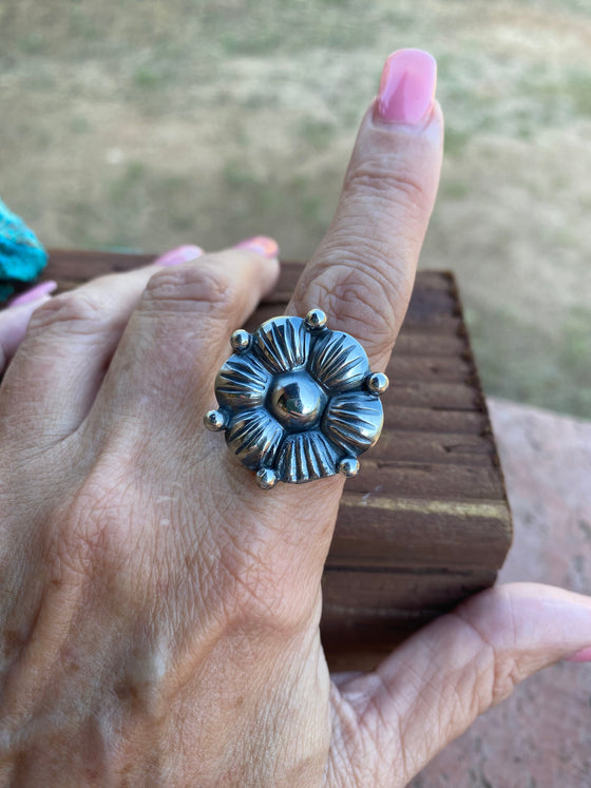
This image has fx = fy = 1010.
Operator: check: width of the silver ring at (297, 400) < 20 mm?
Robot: No.
